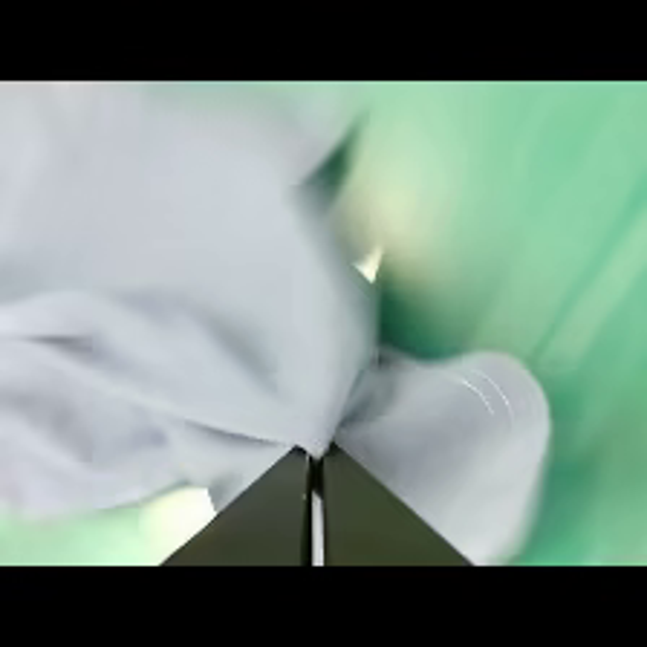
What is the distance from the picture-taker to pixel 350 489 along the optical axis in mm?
137

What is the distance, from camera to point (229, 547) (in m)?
0.11

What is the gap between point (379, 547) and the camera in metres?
0.11

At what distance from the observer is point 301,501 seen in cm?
12.8

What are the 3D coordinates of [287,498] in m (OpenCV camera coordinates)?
(0.001, 0.027, 0.129)

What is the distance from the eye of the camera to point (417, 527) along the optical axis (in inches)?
4.70

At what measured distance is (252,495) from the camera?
13.3 cm

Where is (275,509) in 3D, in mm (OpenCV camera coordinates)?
(-1, 28, 124)

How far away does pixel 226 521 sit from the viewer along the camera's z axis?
0.393 feet

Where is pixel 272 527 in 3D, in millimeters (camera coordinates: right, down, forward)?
(-1, 30, 117)

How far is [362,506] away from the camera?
0.420 ft

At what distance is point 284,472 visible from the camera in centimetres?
14.4
